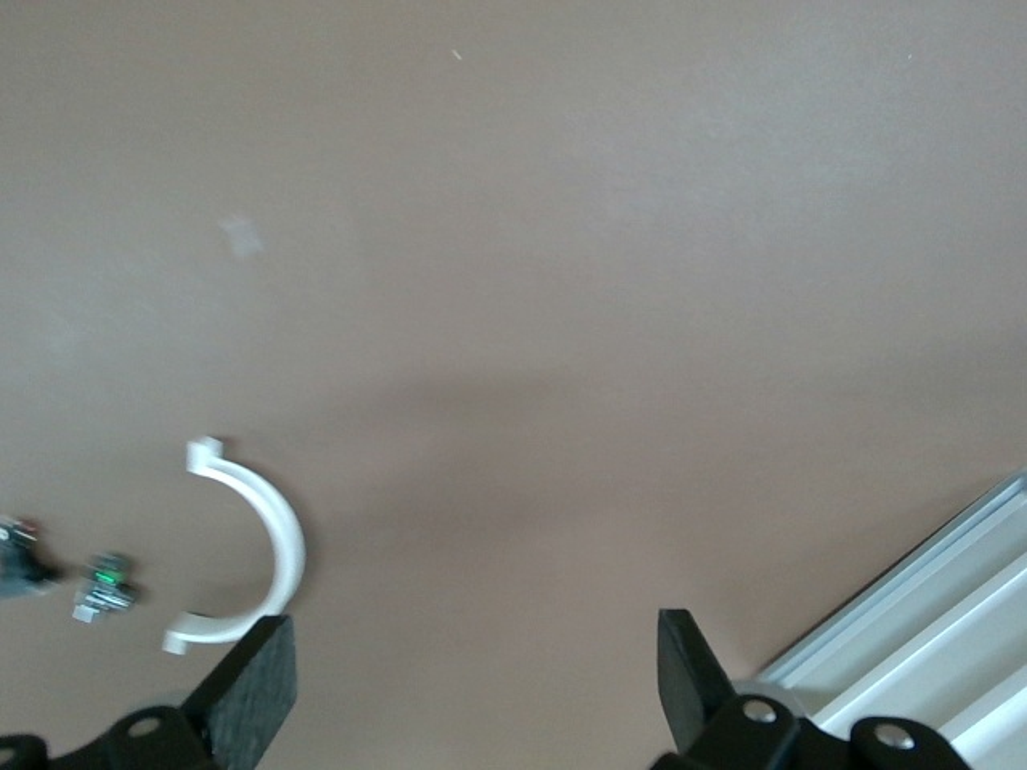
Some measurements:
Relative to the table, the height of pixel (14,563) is 2 cm.
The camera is 49 cm above the table.
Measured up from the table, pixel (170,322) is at 0 cm.
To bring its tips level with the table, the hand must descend 34 cm.
